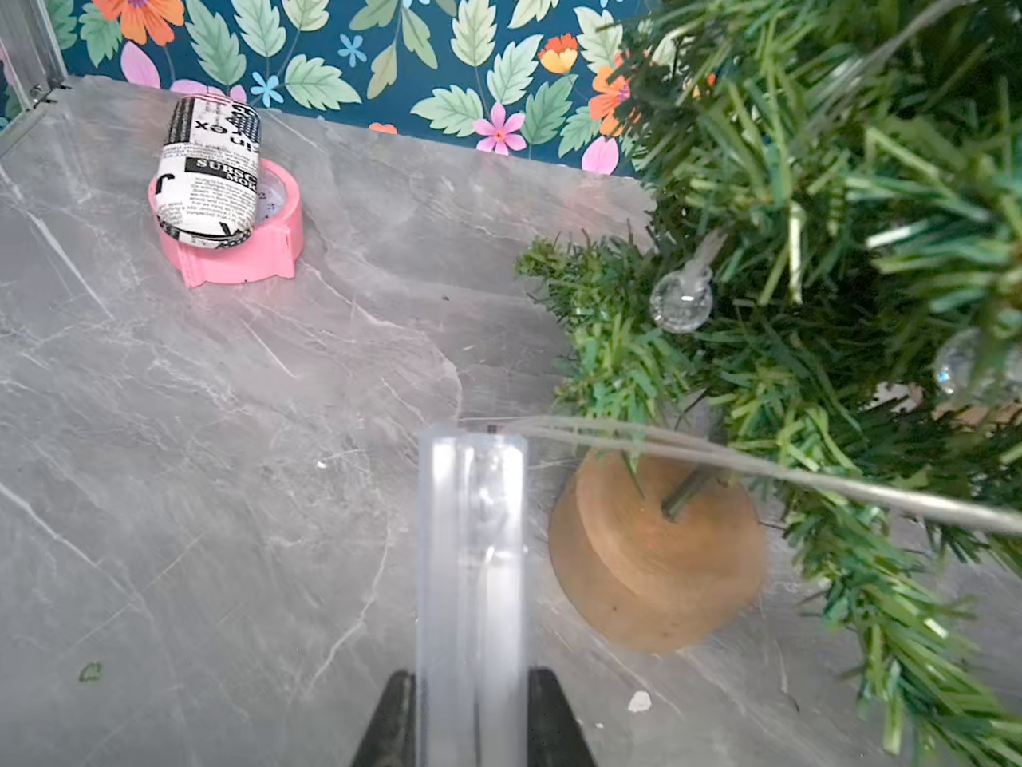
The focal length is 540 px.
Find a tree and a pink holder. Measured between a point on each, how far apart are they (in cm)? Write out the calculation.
Tree: at (956, 108), depth ≈ 11.7 cm
Pink holder: at (260, 258), depth ≈ 39.2 cm
Offset in the image plane ≈ 26.8 cm
Depth offset = 39.2 − 11.7 = 27.5 cm
Total distance = √(offset in the image plane² + depth offset²) = √(26.8² + 27.5²) = 38.4 cm
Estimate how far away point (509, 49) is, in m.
0.55
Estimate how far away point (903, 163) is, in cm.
9.8
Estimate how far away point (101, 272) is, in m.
0.38
